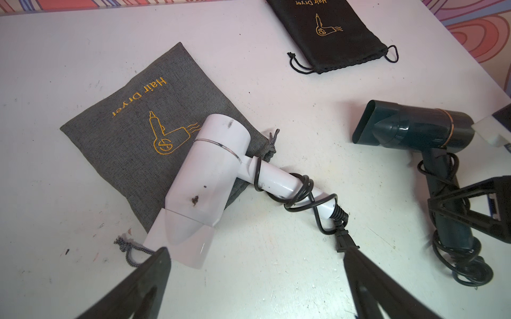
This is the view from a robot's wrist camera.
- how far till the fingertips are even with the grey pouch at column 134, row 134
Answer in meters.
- Projected onto the approach axis, the distance from the fingertips to the grey pouch at column 134, row 134 comes to 0.159 m.
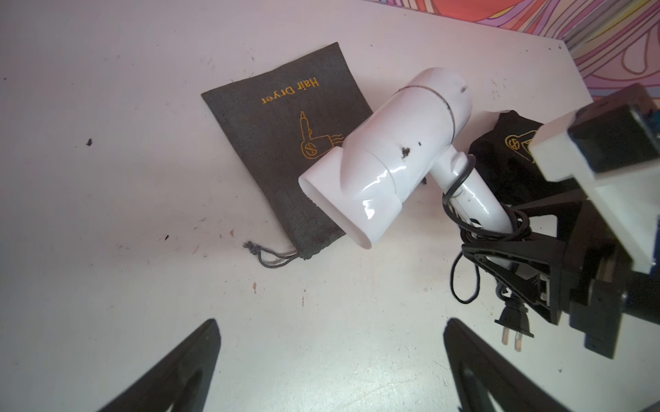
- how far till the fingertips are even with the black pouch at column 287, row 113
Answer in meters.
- Projected onto the approach axis, the distance from the fingertips to the black pouch at column 287, row 113 comes to 0.264 m.
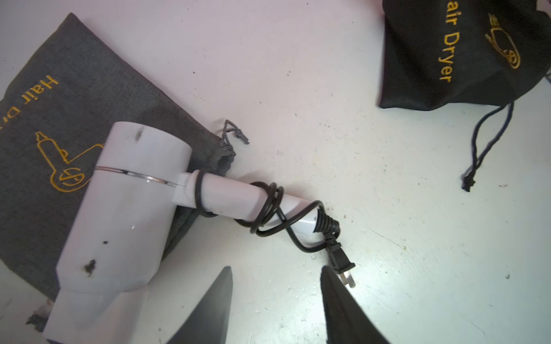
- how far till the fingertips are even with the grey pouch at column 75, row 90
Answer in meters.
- Projected onto the approach axis, the distance from the fingertips to the grey pouch at column 75, row 90 comes to 0.158 m.
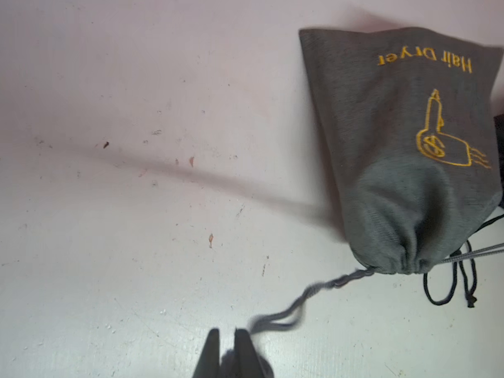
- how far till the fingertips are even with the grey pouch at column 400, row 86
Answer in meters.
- Projected onto the approach axis, the distance from the fingertips to the grey pouch at column 400, row 86 comes to 0.199 m.
